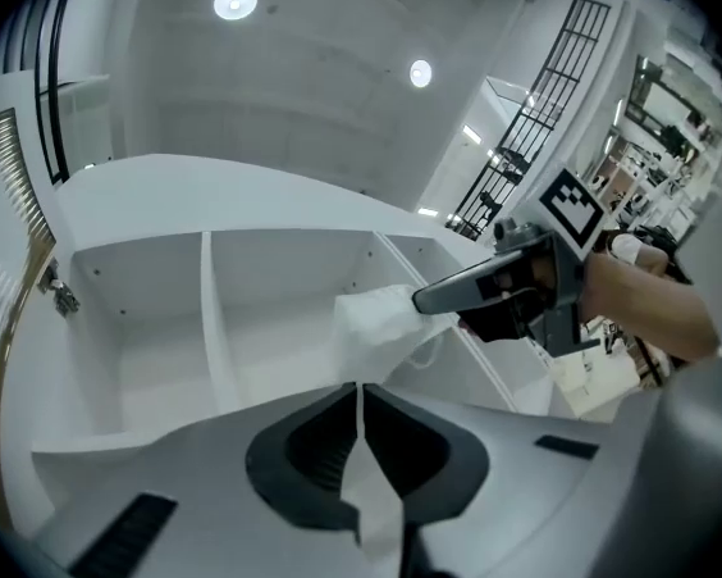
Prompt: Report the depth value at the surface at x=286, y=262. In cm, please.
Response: 44.8 centimeters.

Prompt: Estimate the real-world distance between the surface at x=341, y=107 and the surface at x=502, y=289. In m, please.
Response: 4.500 meters.

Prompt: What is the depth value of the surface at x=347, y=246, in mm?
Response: 519 millimeters.

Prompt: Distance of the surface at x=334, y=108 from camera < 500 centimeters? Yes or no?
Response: Yes.

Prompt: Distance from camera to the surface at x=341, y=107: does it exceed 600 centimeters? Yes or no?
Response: No.

